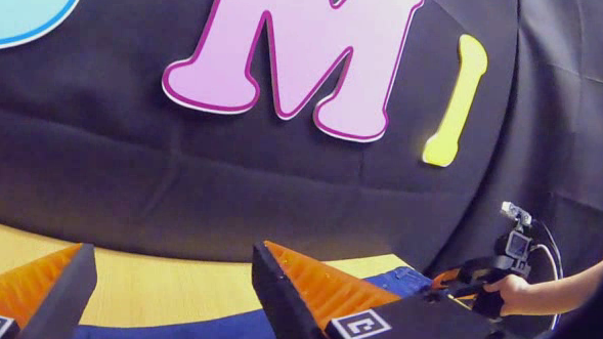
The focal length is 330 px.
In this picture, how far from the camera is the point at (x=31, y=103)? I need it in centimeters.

25.8 centimeters

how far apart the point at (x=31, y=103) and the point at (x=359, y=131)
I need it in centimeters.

44.2 centimeters

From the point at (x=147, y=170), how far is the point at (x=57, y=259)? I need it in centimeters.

28.9 centimeters

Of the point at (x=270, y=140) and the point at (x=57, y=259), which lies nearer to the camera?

the point at (x=57, y=259)

